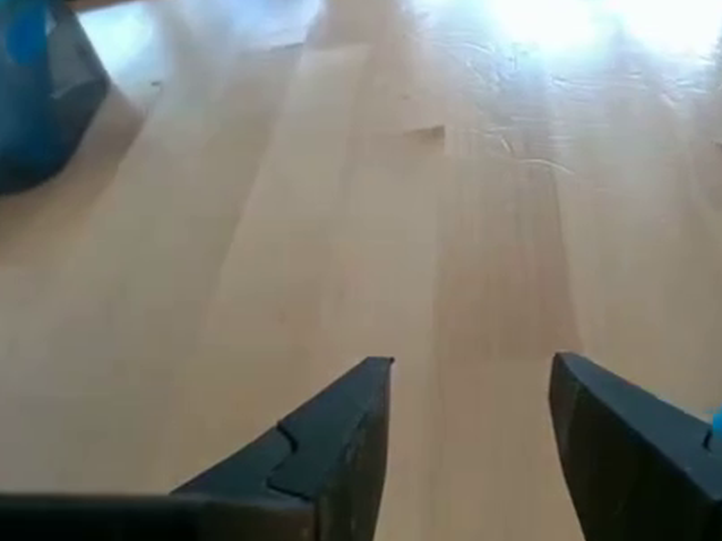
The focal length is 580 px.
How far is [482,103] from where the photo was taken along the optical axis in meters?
0.283

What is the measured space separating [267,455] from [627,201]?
191mm

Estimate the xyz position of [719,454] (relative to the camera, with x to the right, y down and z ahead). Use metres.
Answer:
(0.042, 0.021, 0.064)

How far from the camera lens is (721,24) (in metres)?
0.271

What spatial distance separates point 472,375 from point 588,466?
10.1 centimetres

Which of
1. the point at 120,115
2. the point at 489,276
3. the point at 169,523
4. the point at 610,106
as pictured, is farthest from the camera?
the point at 120,115

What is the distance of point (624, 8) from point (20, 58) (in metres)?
0.332

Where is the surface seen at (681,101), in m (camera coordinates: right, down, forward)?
(0.139, -0.074, 0.243)

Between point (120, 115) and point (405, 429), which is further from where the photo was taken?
point (120, 115)

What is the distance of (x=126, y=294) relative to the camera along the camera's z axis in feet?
0.871

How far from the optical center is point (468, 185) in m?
0.247

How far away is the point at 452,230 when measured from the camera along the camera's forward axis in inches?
9.13

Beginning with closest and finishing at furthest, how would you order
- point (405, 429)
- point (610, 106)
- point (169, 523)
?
point (169, 523)
point (405, 429)
point (610, 106)

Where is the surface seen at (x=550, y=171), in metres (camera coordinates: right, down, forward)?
(0.079, -0.041, 0.238)

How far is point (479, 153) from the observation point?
259 mm

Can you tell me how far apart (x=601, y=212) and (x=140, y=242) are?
211 mm

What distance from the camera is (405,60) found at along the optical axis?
13.06 inches

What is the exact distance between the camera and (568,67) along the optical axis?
0.283 metres

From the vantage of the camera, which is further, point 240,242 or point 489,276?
point 240,242

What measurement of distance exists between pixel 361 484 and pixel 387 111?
251mm

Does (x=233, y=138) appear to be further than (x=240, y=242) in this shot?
Yes

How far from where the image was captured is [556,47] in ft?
0.974

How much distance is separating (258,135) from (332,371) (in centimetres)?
16.8
